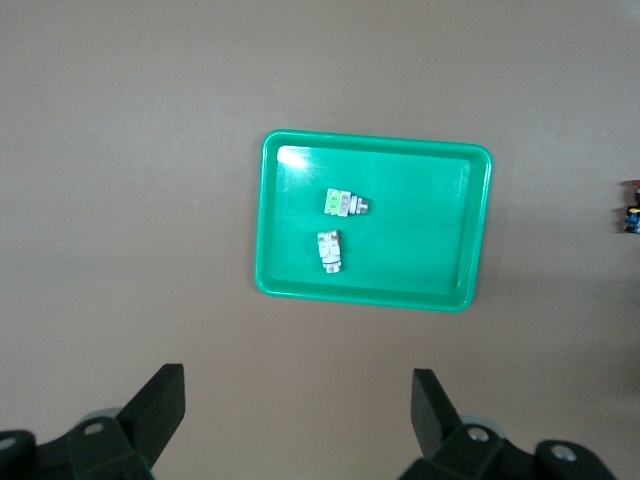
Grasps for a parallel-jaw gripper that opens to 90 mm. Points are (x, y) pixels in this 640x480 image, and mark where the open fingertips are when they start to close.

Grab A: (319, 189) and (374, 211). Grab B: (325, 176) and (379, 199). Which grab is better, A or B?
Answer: A

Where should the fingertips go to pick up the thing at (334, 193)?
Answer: [[344, 220], [349, 184]]

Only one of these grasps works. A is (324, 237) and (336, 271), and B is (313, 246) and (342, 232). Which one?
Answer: B

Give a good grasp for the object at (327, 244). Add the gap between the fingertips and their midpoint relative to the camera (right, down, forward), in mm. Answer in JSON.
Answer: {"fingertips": [[313, 250], [345, 247]], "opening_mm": 49, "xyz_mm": [10, 7, 606]}

